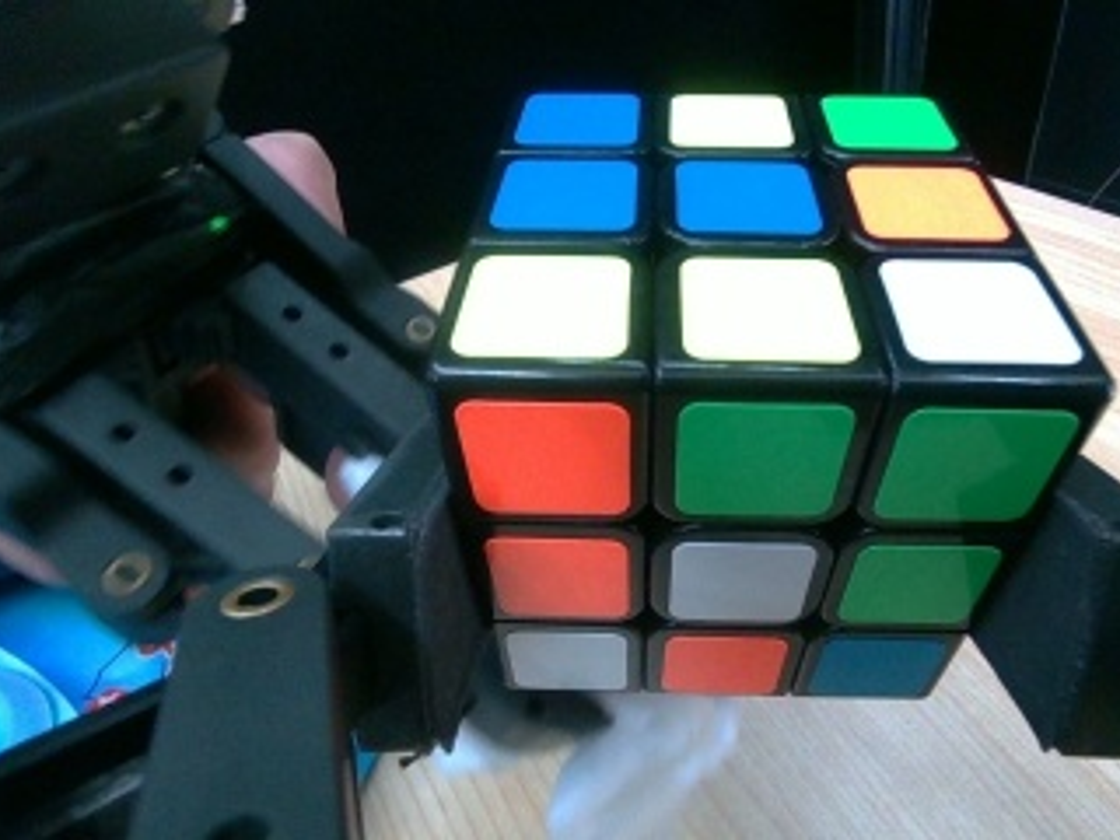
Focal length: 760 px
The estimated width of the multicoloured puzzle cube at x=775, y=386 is 5 cm.
